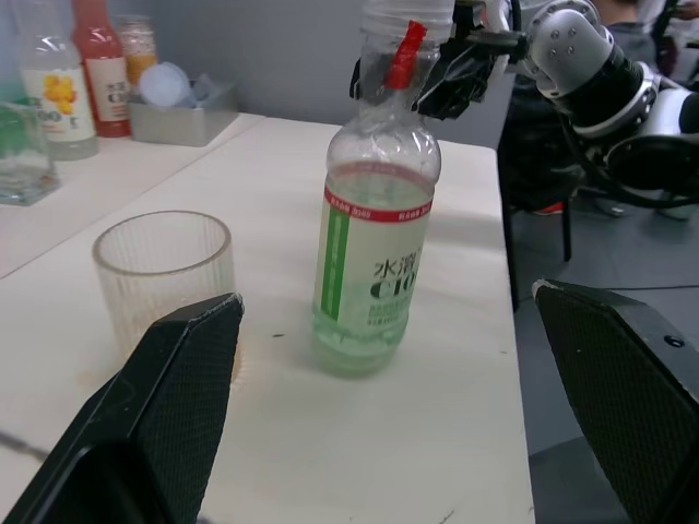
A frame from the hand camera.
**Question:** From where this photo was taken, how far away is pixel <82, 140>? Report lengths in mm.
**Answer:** 521 mm

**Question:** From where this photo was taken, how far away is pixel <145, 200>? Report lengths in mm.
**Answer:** 461 mm

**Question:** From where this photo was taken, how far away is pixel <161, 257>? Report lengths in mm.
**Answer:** 247 mm

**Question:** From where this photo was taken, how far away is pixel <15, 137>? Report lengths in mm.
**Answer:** 408 mm

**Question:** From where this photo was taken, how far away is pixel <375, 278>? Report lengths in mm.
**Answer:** 243 mm

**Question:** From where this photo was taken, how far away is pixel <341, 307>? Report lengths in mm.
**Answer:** 255 mm

